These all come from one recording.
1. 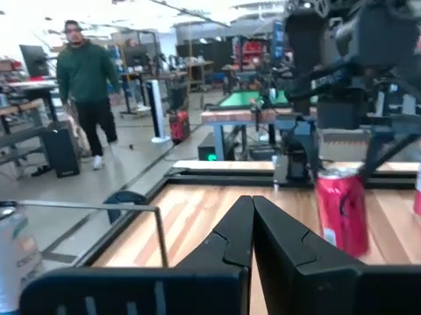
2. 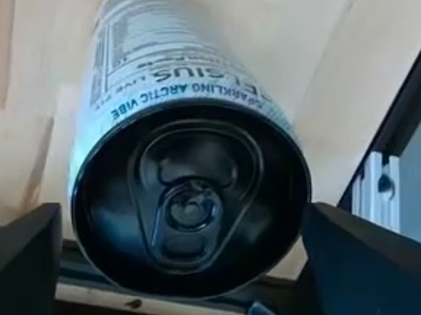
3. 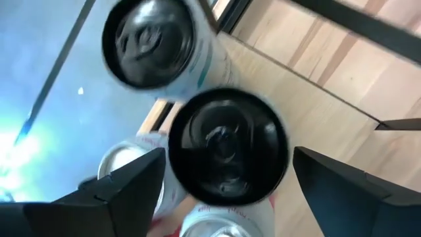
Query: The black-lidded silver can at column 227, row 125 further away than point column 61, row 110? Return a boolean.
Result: false
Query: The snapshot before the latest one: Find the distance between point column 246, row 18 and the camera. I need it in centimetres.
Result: 24 cm
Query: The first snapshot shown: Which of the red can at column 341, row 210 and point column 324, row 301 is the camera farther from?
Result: the red can at column 341, row 210
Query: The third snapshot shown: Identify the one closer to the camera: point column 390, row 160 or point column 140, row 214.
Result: point column 140, row 214
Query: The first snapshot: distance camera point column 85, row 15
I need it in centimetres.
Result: 476 cm
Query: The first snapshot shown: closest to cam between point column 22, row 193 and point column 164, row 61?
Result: point column 22, row 193
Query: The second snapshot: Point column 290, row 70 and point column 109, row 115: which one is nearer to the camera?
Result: point column 109, row 115
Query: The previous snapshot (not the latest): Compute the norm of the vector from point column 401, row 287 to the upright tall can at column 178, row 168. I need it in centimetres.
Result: 5 cm
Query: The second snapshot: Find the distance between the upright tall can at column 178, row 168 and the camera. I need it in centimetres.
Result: 11 cm
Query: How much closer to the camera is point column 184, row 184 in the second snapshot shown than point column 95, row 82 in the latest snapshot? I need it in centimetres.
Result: 131 cm
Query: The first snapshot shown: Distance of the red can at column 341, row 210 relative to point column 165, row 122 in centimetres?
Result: 460 cm
